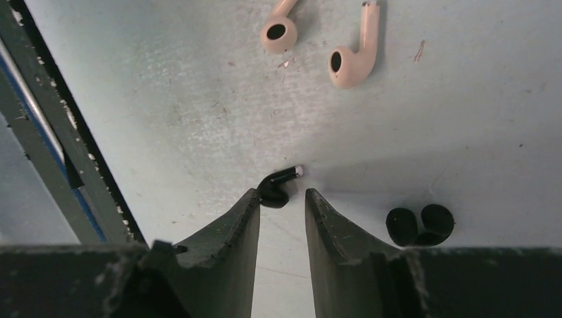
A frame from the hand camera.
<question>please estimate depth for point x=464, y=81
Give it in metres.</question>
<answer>I'd estimate 0.102 m.</answer>
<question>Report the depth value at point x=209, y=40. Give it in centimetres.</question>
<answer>About 14.5 cm.</answer>
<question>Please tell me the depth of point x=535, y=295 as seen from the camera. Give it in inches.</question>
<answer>It's roughly 1.2 in from the lens.</answer>
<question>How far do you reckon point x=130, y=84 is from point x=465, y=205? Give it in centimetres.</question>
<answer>I'd say 19.6 cm.</answer>
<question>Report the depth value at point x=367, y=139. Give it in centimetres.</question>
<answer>Approximately 12.8 cm.</answer>
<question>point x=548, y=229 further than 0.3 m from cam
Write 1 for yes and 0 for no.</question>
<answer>0</answer>
